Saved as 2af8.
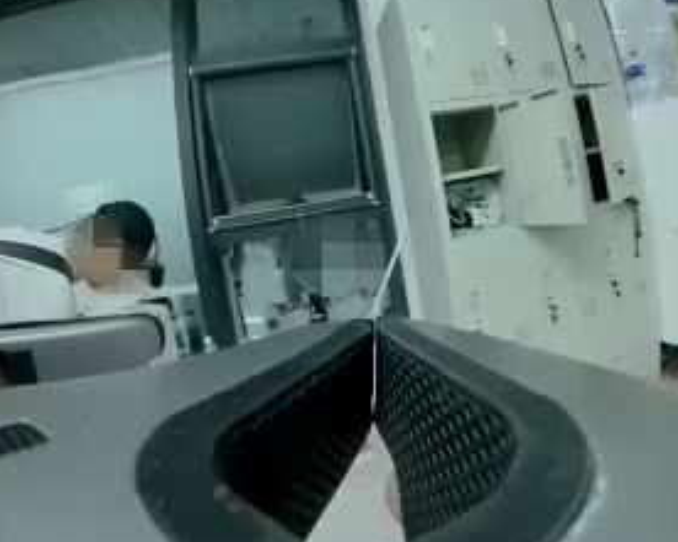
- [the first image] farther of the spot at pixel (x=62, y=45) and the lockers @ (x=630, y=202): The spot at pixel (x=62, y=45).
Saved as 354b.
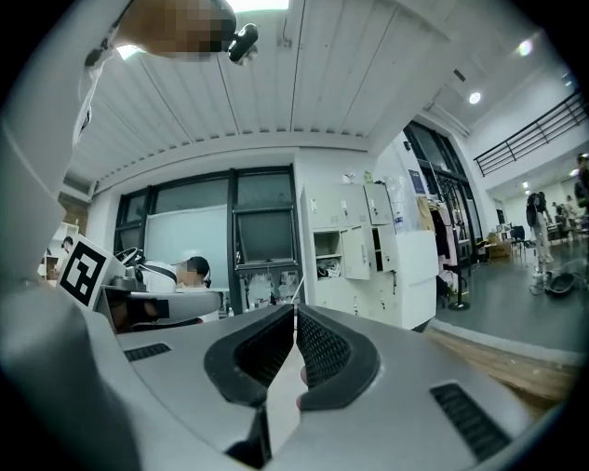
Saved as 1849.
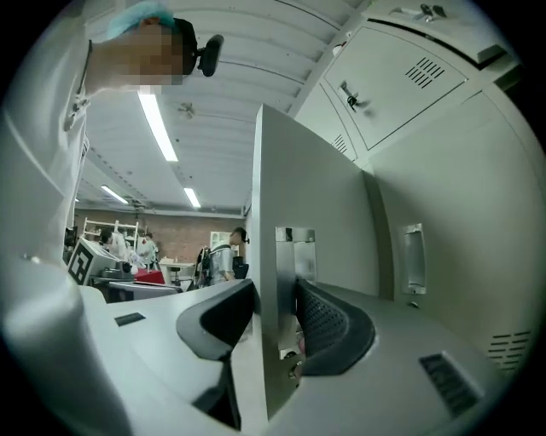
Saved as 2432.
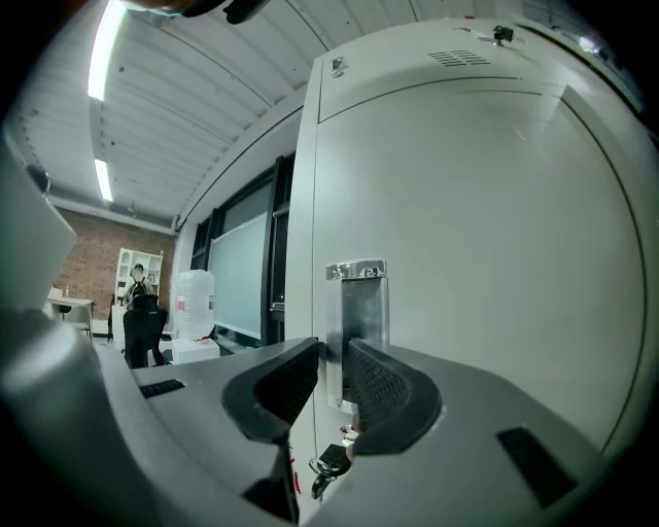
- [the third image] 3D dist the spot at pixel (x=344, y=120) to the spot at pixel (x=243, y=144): 204 cm.
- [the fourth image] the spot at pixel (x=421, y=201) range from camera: 8 cm.
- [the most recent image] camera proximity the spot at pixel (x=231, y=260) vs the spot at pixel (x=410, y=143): The spot at pixel (x=410, y=143).
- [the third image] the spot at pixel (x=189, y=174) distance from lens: 258 cm.
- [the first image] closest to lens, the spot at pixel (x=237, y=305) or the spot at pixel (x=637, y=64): The spot at pixel (x=637, y=64).
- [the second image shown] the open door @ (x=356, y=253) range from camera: 104 cm.
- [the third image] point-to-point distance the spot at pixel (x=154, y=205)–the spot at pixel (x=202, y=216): 194 cm.
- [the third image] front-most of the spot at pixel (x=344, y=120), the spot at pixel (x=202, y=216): The spot at pixel (x=344, y=120).
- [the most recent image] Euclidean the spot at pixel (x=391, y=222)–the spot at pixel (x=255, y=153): 187 cm.
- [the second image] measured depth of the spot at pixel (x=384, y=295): 114 cm.
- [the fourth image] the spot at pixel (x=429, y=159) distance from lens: 8 cm.
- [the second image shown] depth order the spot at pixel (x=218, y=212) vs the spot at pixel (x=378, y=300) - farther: The spot at pixel (x=218, y=212).
